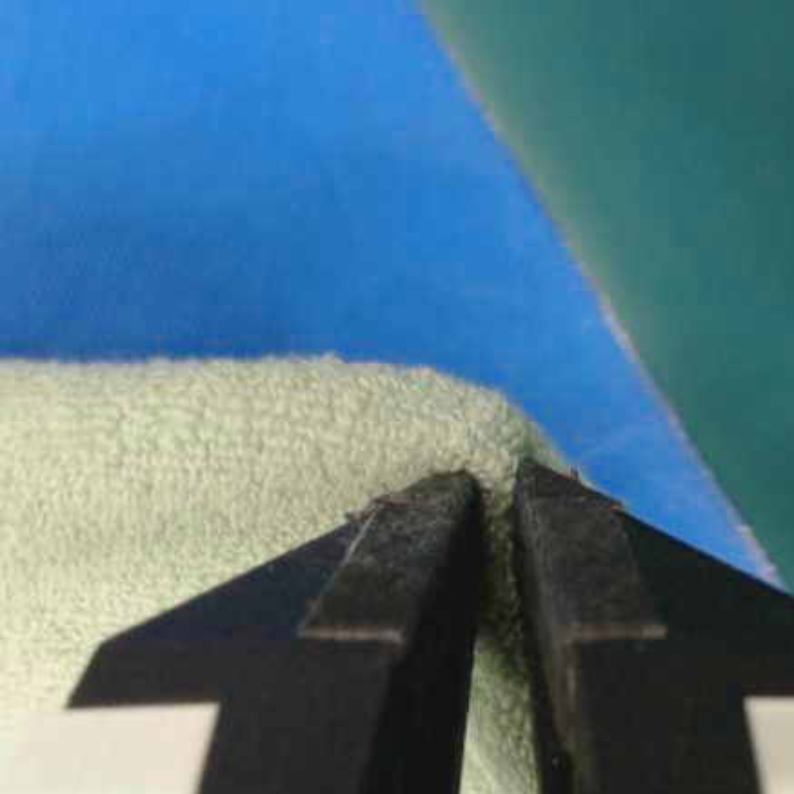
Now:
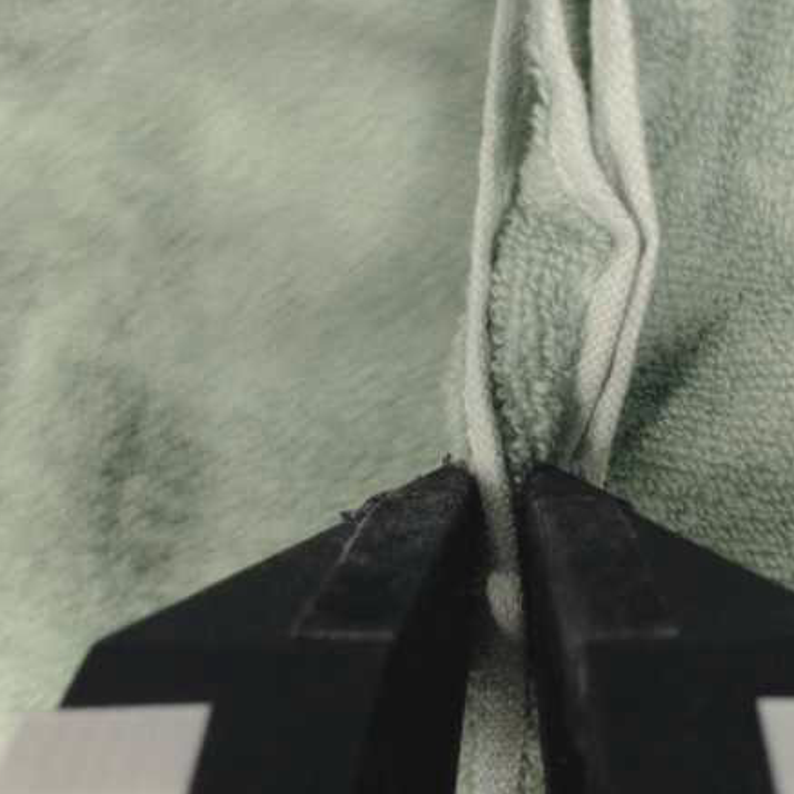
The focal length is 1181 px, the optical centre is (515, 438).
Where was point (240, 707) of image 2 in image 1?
on the gripper
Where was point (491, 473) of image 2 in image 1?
moved
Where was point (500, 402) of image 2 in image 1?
moved
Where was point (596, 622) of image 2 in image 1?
on the gripper
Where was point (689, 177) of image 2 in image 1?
out of view
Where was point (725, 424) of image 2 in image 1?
out of view
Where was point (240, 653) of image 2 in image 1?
on the gripper
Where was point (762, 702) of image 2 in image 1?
on the gripper
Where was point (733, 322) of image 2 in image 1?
out of view
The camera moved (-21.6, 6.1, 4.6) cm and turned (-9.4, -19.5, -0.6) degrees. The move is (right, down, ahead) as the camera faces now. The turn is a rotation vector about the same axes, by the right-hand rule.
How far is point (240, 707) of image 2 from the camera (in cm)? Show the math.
In image 1: it moves with the camera, so can't triangulate
Depth: about 7.9 cm
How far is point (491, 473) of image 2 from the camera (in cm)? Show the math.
In image 1: it moved, so can't triangulate
Depth: about 14.1 cm
